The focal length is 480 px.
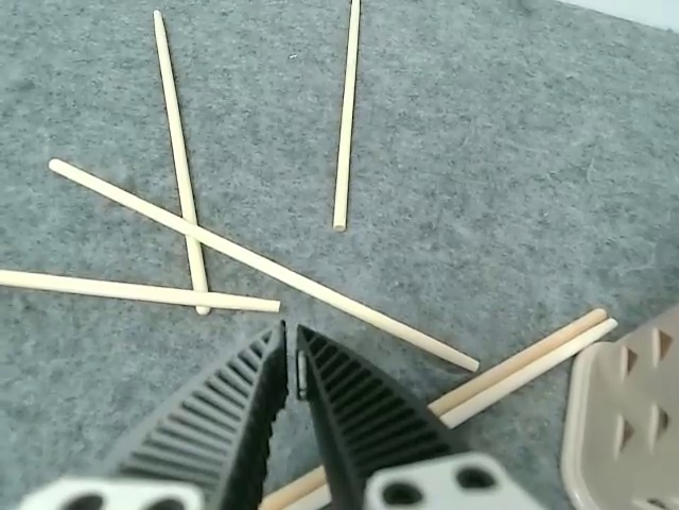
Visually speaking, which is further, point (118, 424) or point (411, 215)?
point (411, 215)

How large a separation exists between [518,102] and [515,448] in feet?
0.64

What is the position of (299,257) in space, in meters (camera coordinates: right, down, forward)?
(-0.017, 0.000, 0.208)

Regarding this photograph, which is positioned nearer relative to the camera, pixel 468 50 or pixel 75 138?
pixel 75 138

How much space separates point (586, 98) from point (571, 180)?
7.2 cm

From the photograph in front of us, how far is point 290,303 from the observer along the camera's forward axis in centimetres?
19.7

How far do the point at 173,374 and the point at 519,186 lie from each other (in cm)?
18.8

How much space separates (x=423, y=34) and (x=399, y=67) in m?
0.04

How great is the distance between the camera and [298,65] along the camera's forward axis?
270 mm

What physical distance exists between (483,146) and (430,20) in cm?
10.8

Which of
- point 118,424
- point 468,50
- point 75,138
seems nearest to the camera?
point 118,424

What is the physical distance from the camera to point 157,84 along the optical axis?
0.25 meters

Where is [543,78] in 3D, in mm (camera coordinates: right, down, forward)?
(127, -111, 298)

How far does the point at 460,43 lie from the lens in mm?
303

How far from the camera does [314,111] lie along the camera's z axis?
254mm

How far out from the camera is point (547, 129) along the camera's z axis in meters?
0.27

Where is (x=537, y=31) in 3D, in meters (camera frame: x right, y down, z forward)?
(0.133, -0.151, 0.322)

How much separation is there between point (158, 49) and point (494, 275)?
210 mm

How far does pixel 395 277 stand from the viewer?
0.691 ft

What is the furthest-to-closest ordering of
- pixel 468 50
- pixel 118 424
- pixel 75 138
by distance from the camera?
pixel 468 50 → pixel 75 138 → pixel 118 424

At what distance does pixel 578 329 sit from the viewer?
0.686 feet

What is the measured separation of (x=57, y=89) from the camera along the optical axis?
23.6 cm

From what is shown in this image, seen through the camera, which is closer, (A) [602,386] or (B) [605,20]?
(A) [602,386]
